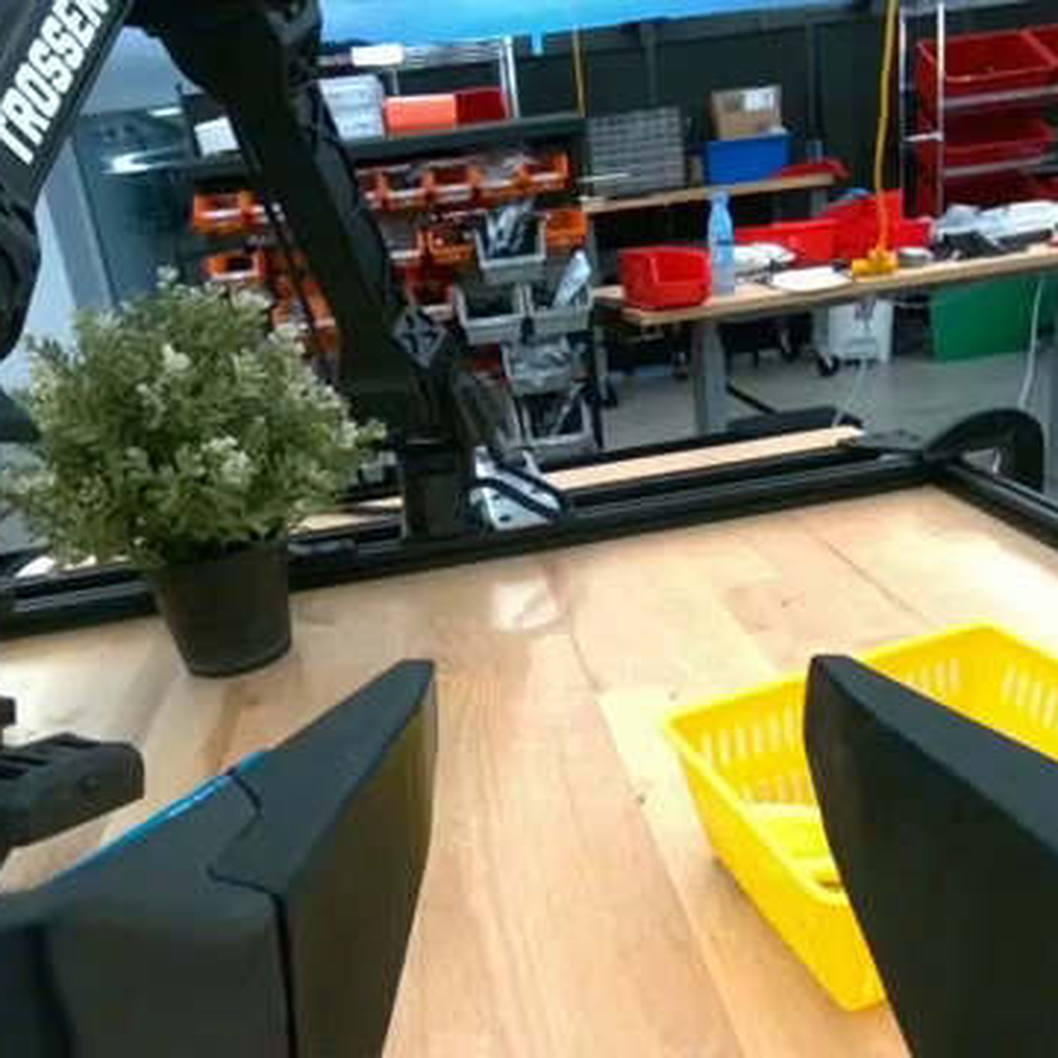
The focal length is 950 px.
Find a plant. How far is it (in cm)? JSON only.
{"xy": [207, 445], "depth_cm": 46.6}
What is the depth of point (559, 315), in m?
2.231
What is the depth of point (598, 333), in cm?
242.2
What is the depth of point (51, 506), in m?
0.483
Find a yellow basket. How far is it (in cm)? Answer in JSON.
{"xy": [971, 665], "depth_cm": 38.1}
